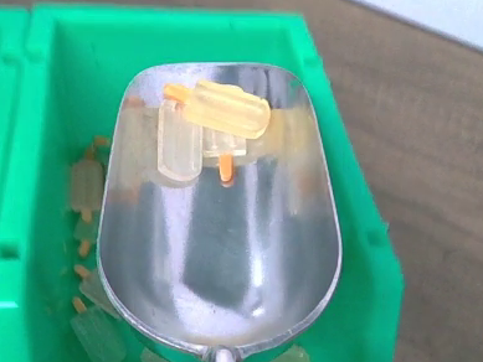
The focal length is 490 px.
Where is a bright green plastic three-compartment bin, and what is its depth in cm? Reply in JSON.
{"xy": [46, 72], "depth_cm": 18.3}
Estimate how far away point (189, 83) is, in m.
0.149
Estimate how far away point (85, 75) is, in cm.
21.7
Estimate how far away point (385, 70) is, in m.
0.332
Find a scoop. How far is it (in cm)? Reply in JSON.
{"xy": [217, 270], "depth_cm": 11.4}
